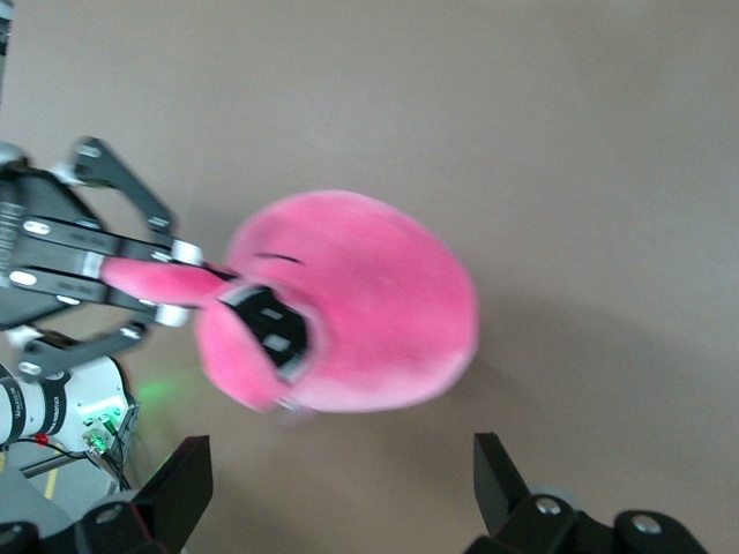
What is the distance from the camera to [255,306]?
0.229 meters

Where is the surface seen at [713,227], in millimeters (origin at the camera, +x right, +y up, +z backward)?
(358, 54, -465)

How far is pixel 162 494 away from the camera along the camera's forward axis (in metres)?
0.114

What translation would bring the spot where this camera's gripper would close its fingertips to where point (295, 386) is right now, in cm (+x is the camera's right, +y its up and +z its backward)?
(-2.8, 0.5, -6.3)

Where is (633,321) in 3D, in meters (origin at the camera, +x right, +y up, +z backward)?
(0.295, -0.048, -0.502)

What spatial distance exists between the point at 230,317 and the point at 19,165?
0.516 ft

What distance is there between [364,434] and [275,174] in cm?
43.4

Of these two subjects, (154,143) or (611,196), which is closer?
(611,196)

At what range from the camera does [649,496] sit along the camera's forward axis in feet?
1.643

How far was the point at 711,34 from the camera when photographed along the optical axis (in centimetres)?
46.0

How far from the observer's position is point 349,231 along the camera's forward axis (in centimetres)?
27.3

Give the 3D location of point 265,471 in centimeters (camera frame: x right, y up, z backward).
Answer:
(-18.5, -33.1, -76.4)

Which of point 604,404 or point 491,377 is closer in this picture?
point 604,404

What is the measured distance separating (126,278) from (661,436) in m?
0.550

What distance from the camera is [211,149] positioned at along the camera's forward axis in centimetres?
79.6

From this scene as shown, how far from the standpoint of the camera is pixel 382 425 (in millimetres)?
656

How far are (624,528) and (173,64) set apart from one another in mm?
972

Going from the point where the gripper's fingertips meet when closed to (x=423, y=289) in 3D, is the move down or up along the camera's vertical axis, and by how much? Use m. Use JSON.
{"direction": "up", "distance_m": 0.053}

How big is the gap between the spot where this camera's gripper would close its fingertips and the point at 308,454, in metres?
0.606

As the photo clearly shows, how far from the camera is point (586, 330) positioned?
52.5 centimetres

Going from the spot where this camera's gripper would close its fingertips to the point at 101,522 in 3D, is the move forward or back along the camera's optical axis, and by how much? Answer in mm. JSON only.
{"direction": "back", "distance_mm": 63}

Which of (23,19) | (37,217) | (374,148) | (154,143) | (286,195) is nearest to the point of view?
(37,217)

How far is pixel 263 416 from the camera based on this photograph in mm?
761

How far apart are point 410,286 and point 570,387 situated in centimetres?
35.9

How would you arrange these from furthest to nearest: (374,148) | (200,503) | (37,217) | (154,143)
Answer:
(154,143)
(374,148)
(37,217)
(200,503)

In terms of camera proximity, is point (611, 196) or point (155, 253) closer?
point (155, 253)

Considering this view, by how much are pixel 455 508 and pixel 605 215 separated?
0.429 meters
